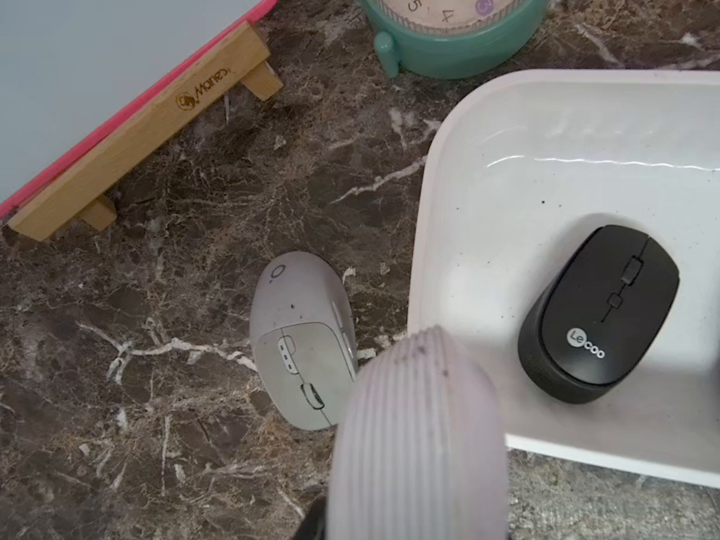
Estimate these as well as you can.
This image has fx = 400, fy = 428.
What's the range from the camera to the wooden easel?
=> 24.4 cm
Range to the ribbed white mouse near (302, 325)?
=> 22.9 cm
For my lab report, what is the width of the ribbed white mouse near (302, 325)?
=> 6.2 cm
